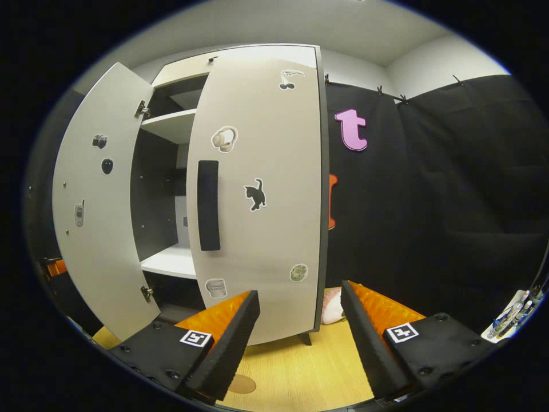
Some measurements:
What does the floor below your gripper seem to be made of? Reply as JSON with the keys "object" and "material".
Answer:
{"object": "floor", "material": "wood or wood-look laminate"}
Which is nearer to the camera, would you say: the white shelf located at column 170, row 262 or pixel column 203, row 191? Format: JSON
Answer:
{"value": "pixel column 203, row 191"}
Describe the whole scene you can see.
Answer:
A pale cabinet with stickers on its doors stands on a light wood-look floor, with one door swung open to show shelves inside. Black fabric hangs on the wall to the right, with a pink letter 't' on it. Two dark gripper fingers with orange parts and square markers reach in from the bottom.
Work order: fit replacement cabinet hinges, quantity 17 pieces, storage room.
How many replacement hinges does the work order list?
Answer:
17 pieces
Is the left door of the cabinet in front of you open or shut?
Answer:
It is open.
